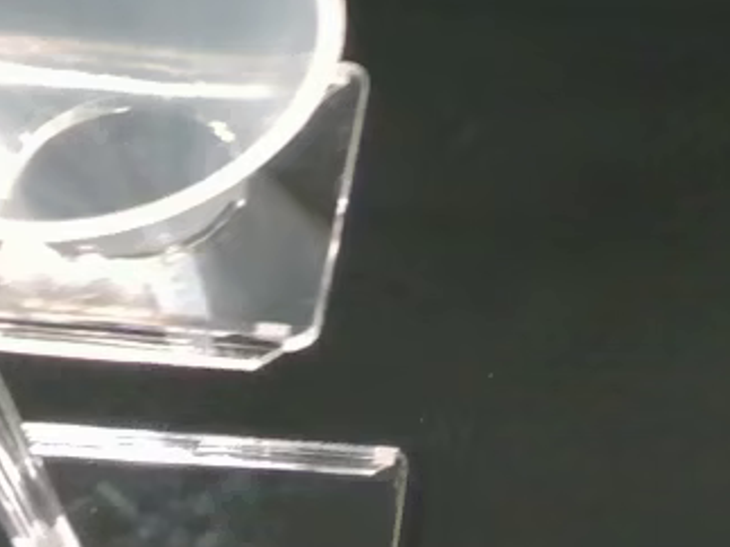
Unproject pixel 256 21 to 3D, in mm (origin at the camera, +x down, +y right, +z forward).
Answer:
(-47, -20, 262)

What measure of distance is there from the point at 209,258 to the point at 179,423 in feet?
0.65

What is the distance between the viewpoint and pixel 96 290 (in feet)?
0.86

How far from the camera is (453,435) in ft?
1.46

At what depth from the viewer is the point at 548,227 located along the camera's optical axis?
0.50 m

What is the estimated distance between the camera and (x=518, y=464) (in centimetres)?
43.4

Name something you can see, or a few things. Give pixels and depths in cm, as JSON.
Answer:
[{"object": "funnel", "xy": [77, 44], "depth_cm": 27.9}]

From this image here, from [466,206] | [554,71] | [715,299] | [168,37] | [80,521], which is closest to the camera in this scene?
[168,37]

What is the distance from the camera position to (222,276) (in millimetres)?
261

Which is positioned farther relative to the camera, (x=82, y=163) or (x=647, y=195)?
(x=647, y=195)

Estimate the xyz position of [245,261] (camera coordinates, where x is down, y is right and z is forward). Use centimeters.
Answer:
(-0.2, -2.2, 26.2)

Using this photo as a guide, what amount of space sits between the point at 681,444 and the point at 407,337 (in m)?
0.10

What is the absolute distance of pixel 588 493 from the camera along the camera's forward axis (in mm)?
426

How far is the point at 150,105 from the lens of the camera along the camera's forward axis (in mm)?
278

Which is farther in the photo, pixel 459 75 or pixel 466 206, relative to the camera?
pixel 459 75

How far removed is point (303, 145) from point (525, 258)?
0.22m

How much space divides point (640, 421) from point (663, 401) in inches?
0.45

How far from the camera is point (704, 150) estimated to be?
51.8 centimetres
